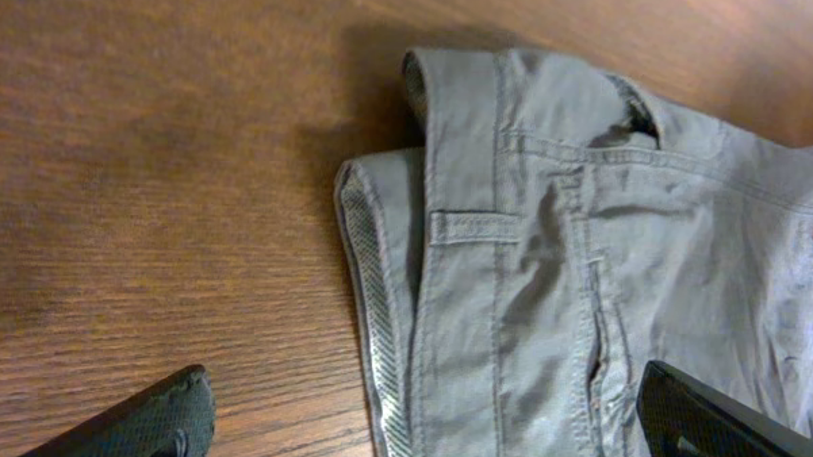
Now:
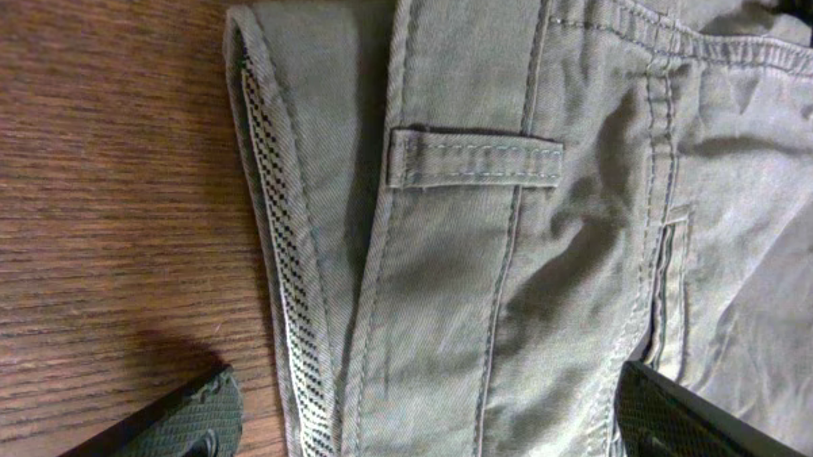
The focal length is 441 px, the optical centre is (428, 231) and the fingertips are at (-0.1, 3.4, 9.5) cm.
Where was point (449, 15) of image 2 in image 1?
[451, 153]
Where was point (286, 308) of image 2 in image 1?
[370, 326]
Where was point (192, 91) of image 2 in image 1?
[317, 204]
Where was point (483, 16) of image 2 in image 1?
[467, 152]
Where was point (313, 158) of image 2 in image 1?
[391, 231]
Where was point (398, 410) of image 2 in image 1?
[444, 394]
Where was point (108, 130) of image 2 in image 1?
[277, 228]
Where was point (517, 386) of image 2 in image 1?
[517, 374]
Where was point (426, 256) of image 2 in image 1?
[453, 285]
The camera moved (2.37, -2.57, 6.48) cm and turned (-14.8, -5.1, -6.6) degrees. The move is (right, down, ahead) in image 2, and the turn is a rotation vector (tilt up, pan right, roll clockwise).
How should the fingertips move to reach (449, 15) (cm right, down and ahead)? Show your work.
In image 1: (451, 153)
Lens distortion: small
Corrected for the turn = (451, 153) rotated by (14.8, 5.1, 6.6) degrees = (511, 32)
Parallax in x = 511 − 449 = 62 px
Pixels from centre = 511 − 428 = 83 px
Depth = (focal length × move right − pixels from centre × move ahead) ÷ parallax = (441 × 2.37 − 83 × 6.48) ÷ 62 = (1045.17 − 537.84) ÷ 62 = 507.33 ÷ 62 = 8.2 cm
Right of the camera = (x − centre x) × depth ÷ focal length = (449 − 428) × 8.2 ÷ 441 = 0.4 cm
Down from the camera = (y − centre y) × depth ÷ focal length = (15 − 231) × 8.2 ÷ 441 = -4.0 cm
From the fingertips = (right, down, depth) − fingertips = (0.4, -4.0, 8.2) − (-0.1, 3.4, 9.5) = (0.5, -7.4, -1.3) cm
Would the fingertips close on that exact spot? no
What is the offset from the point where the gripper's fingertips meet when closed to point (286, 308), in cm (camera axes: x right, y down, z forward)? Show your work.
In image 1: (370, 326)
Lens distortion: small
Corrected for the turn = (370, 326) rotated by (14.8, 5.1, 6.6) degrees = (407, 206)
Parallax in x = 407 − 286 = 121 px
Pixels from centre = 407 − 428 = -21 px
Depth = (focal length × move right − pixels from centre × move ahead) ÷ parallax = (441 × 2.37 − (-21) × 6.48) ÷ 121 = (1045.17 − (-136.08)) ÷ 121 = 1181.25 ÷ 121 = 9.8 cm
Right of the camera = (x − centre x) × depth ÷ focal length = (286 − 428) × 9.8 ÷ 441 = -3.2 cm
Down from the camera = (y − centre y) × depth ÷ focal length = (308 − 231) × 9.8 ÷ 441 = 1.7 cm
From the fingertips = (right, down, depth) − fingertips = (-3.2, 1.7, 9.8) − (-0.1, 3.4, 9.5) = (-3.1, -1.7, 0.3) cm
Would the fingertips close on that exact spot? maybe
